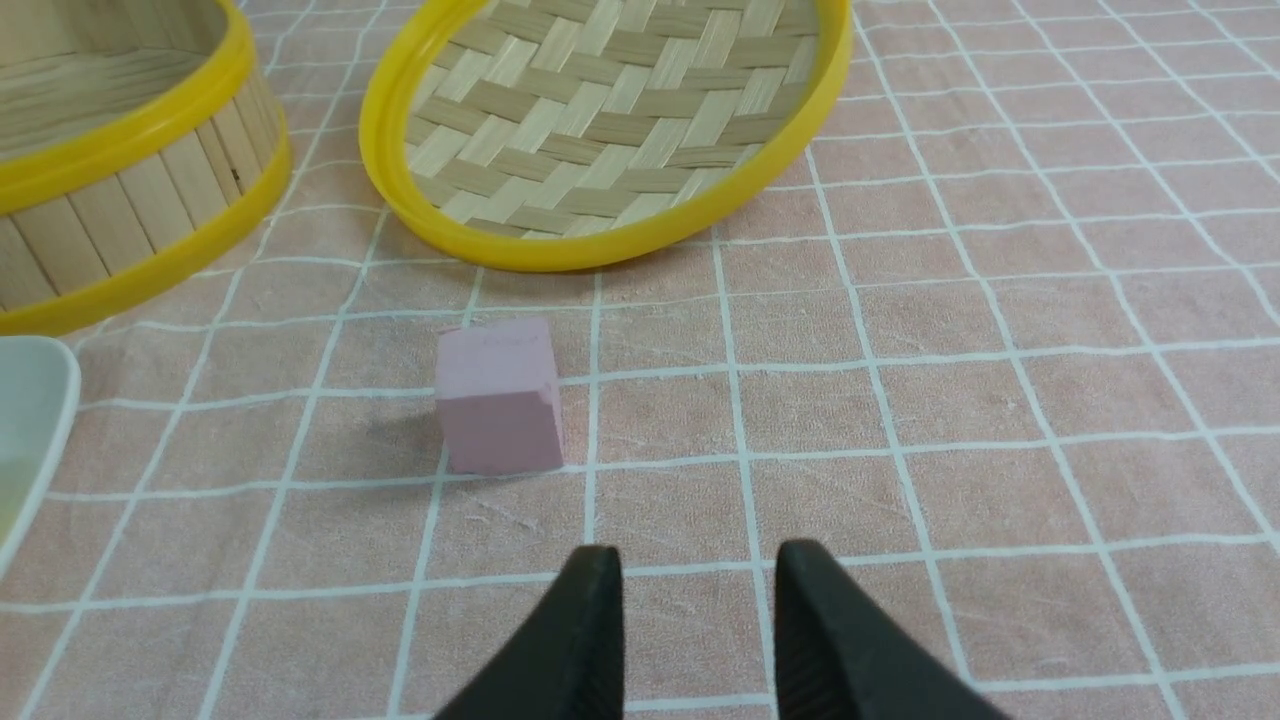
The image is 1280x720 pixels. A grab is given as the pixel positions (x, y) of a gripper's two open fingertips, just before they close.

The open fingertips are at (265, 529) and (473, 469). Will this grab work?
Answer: No

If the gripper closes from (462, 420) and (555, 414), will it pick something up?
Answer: No

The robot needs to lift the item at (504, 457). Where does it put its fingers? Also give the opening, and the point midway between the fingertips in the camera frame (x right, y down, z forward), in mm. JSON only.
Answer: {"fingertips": [[420, 425], [596, 408]], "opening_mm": 56, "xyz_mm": [-48, 13, 288]}

